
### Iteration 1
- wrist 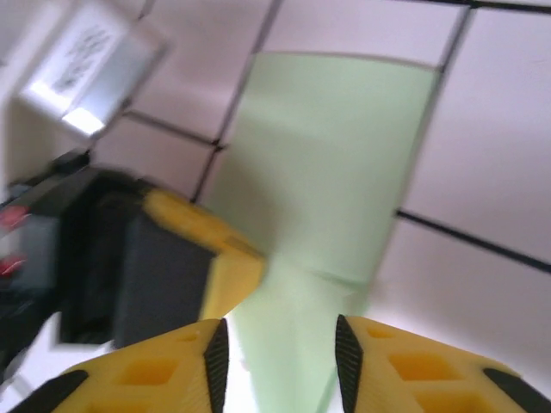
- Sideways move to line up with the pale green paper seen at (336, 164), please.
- right: 27mm
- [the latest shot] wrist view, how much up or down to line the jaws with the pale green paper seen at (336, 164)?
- up: 18mm

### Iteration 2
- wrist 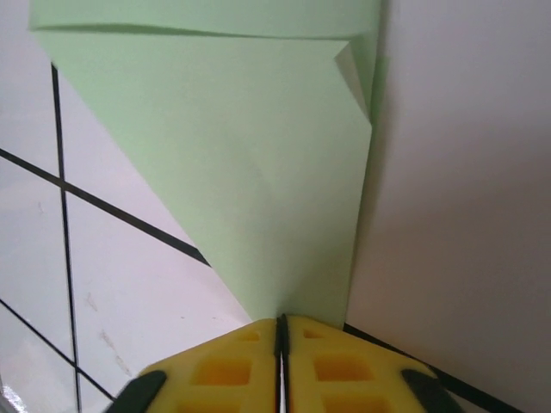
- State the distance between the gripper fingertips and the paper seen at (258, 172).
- 45mm

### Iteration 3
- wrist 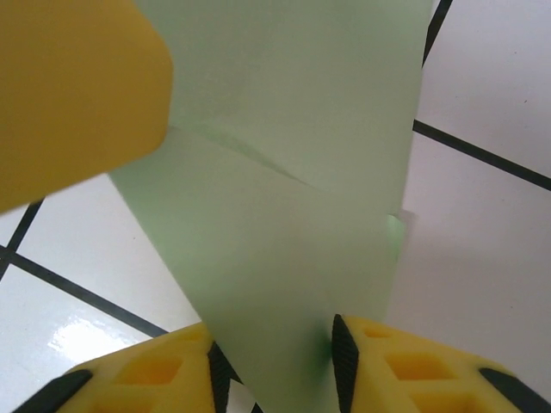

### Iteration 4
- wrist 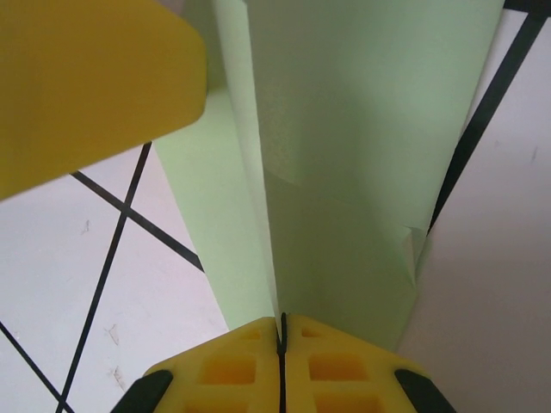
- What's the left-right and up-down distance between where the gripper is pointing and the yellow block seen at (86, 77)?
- left: 27mm, up: 68mm
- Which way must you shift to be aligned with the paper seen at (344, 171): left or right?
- right

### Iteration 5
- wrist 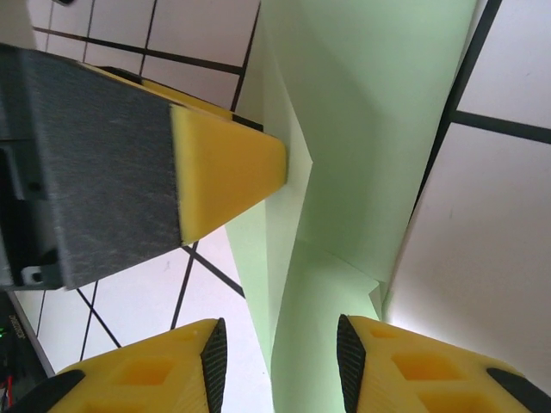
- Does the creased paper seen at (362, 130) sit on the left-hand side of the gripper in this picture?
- no

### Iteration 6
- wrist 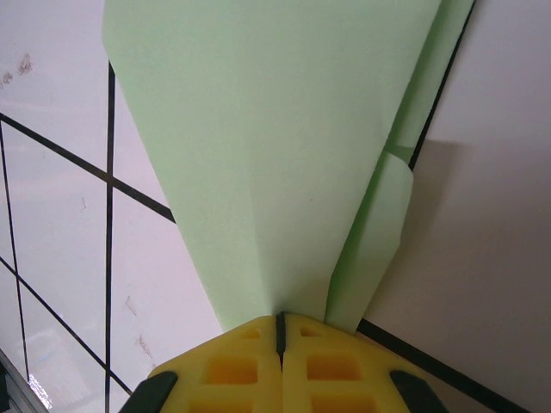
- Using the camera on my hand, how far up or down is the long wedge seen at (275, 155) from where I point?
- up: 48mm
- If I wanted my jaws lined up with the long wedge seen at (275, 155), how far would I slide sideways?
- left: 2mm
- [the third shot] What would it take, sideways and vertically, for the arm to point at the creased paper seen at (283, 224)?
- right: 0mm, up: 20mm
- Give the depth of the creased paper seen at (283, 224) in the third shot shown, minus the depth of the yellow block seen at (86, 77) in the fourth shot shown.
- 63mm
